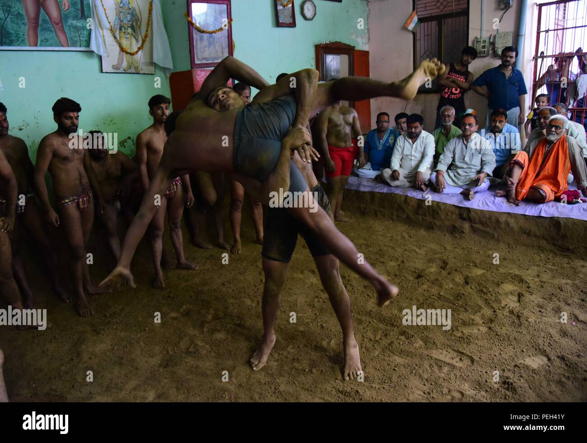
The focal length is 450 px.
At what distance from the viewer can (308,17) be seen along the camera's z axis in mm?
7070

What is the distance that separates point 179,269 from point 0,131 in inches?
77.7

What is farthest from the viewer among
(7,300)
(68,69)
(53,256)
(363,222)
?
(363,222)

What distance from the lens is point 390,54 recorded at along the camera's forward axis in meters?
8.22

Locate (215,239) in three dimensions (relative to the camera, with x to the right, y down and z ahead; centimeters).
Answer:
(-95, 22, 541)

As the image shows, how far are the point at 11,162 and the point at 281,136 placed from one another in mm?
2621

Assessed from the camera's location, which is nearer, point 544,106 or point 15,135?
point 15,135

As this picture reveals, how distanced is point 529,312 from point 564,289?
64 cm

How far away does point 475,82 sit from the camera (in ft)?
22.1

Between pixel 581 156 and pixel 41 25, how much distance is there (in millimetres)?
5806

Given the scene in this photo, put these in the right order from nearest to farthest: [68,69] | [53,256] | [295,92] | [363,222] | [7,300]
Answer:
[295,92], [7,300], [53,256], [68,69], [363,222]

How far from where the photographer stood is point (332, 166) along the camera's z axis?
223 inches

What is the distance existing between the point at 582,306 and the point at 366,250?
2.09 m

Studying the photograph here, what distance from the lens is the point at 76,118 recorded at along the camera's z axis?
3705 millimetres

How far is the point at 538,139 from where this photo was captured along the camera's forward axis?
5.13 m

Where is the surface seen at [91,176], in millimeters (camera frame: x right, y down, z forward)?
(-1810, -403, 3998)

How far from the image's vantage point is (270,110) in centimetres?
232

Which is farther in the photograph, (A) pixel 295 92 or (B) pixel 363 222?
(B) pixel 363 222

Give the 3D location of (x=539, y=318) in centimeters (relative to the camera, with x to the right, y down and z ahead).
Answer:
(185, 72, 335)

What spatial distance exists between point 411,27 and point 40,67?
5.97 metres

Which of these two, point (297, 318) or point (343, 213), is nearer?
point (297, 318)

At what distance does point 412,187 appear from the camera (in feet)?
19.1

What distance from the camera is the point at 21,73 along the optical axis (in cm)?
449
